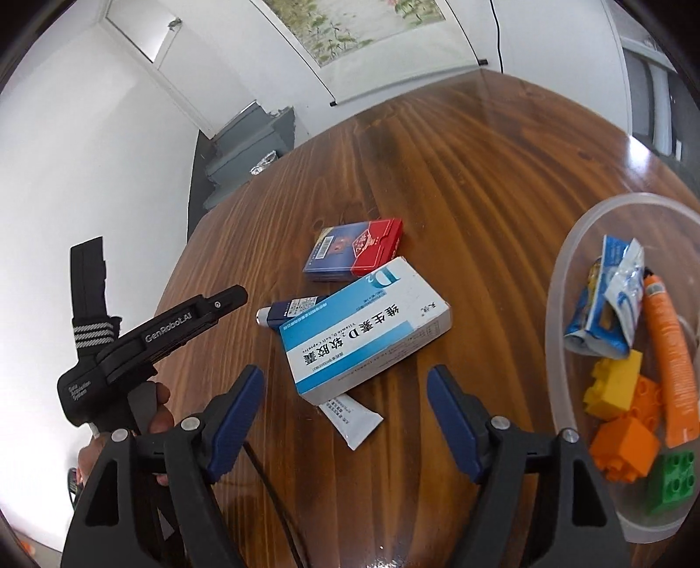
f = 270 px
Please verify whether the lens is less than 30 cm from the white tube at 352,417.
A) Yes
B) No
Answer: A
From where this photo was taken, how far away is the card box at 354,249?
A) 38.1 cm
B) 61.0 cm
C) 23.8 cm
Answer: C
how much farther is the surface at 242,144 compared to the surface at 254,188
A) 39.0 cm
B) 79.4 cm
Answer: B
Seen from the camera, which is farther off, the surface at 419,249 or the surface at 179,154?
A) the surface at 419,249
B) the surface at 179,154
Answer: B
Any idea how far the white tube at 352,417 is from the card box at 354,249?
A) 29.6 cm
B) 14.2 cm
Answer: B
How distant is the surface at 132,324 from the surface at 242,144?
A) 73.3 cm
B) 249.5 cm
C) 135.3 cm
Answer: C
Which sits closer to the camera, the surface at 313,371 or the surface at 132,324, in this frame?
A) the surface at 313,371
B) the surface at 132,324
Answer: A
